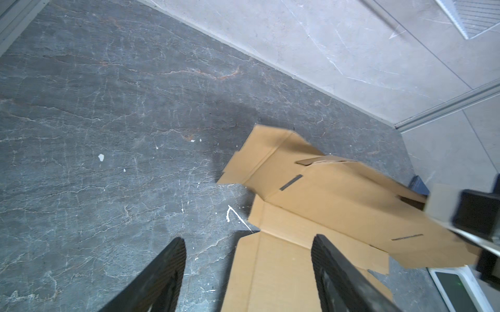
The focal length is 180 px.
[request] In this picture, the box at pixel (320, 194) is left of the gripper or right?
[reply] Right.
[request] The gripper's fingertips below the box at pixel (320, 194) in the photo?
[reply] Yes.
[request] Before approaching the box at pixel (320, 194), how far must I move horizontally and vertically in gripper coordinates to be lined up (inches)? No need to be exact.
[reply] 5 in to the right, 4 in down.
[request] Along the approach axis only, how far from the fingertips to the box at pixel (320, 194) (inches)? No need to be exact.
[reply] ~6 in.
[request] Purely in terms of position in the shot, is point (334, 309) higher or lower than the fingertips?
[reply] Lower.
